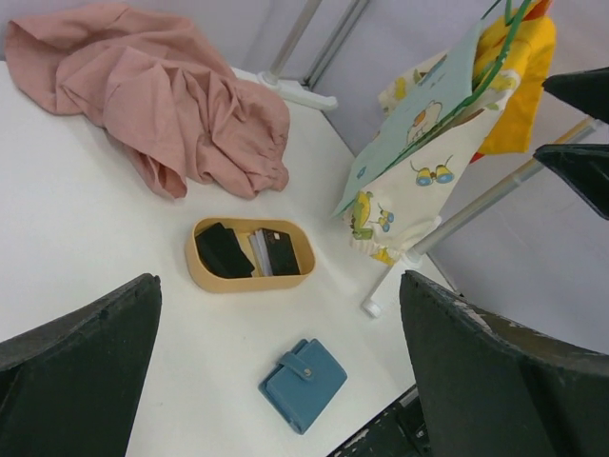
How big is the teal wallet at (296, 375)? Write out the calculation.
Real span ≈ 8.0 cm
Edges: (280, 359), (325, 405)
Span in the image = sqrt((325 - 280)^2 + (405 - 359)^2) = 64 px
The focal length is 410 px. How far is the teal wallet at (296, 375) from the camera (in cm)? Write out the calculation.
Depth = focal length * real span / span in the image = 410 * 8.0 / 64 = 51.2 cm
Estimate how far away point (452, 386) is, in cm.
10.2
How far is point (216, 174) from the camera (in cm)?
64.4
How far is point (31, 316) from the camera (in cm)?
43.0
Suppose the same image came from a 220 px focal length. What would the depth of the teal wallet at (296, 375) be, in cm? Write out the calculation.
Depth = focal length * real span / span in the image = 220 * 8.0 / 64 = 27.5 cm
